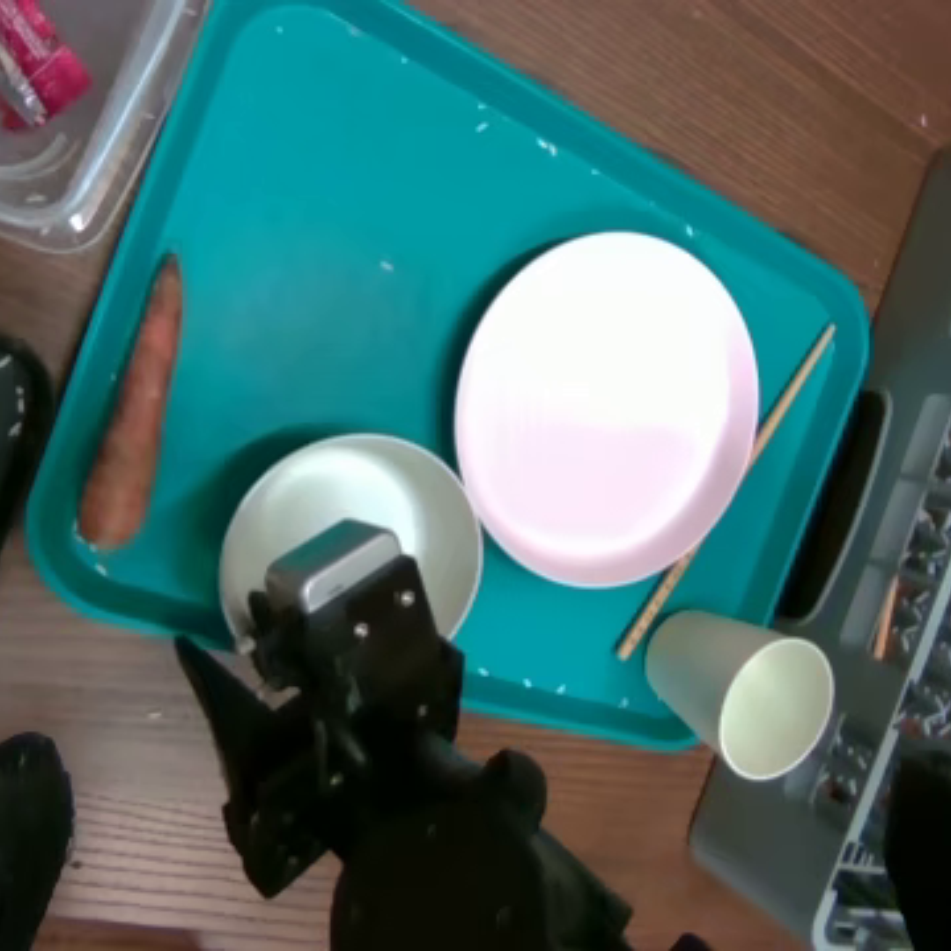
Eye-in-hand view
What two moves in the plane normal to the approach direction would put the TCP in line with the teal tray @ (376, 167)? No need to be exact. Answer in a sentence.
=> Aiming the tool tip at the teal tray without moving forward requires 0.05 m to the left and 0.03 m up.
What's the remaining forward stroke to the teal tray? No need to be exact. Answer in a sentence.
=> In the gripper's forward direction, the gap from the tips to the teal tray measures 0.35 m.
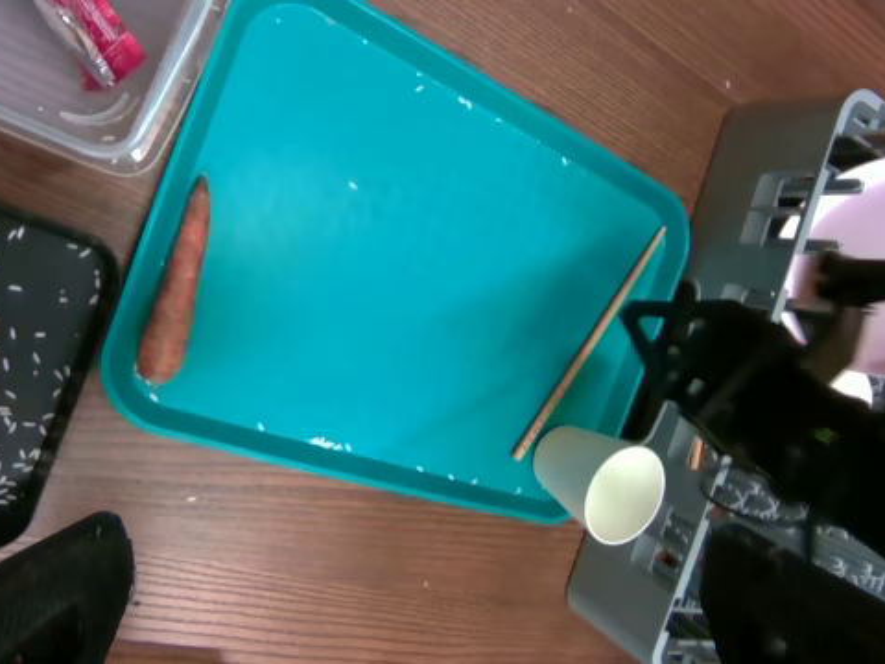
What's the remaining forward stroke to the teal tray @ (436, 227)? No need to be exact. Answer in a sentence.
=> In the gripper's forward direction, the gap from the tips to the teal tray measures 0.36 m.
